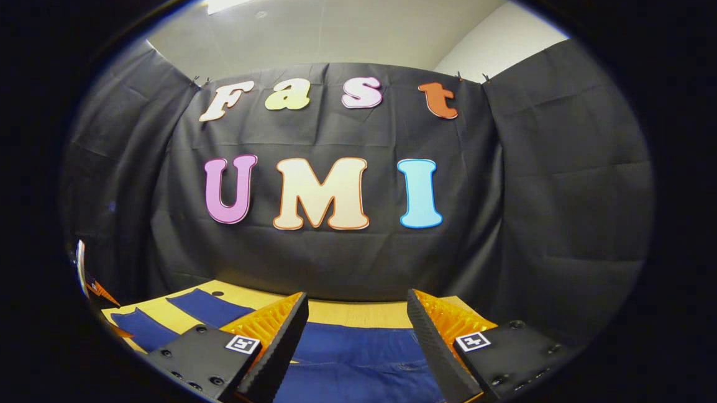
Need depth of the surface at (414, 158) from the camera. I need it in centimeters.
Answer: It's roughly 74.3 cm from the lens.
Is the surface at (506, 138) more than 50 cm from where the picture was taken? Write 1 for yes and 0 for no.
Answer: 1
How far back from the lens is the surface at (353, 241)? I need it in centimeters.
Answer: Roughly 67.4 cm.
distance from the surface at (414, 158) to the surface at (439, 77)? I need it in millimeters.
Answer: It's about 648 mm.
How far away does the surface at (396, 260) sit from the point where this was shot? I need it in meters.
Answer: The surface at (396, 260) sits about 0.676 m away.
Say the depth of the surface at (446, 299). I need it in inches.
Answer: It's roughly 26.5 in from the lens.
